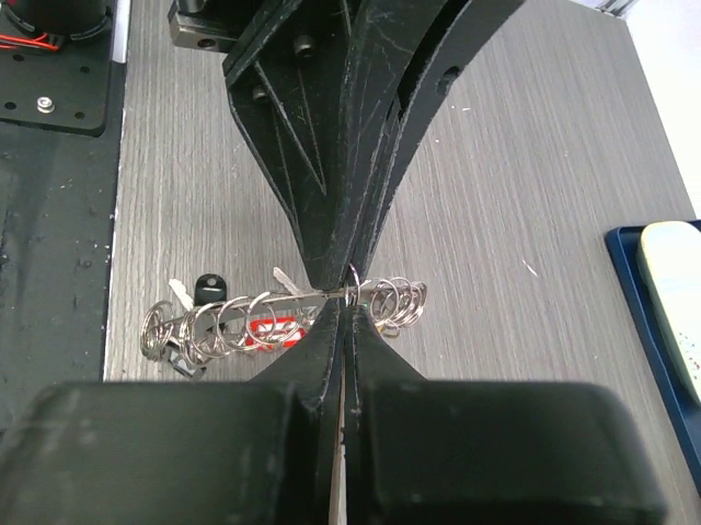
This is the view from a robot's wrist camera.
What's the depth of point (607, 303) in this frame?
Somewhere near 456 millimeters.
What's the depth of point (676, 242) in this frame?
Somewhere near 499 millimeters.
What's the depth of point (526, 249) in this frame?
Somewhere near 435 millimeters.
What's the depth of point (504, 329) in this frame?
Somewhere near 393 millimeters.
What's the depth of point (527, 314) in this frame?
Somewhere near 409 millimeters.
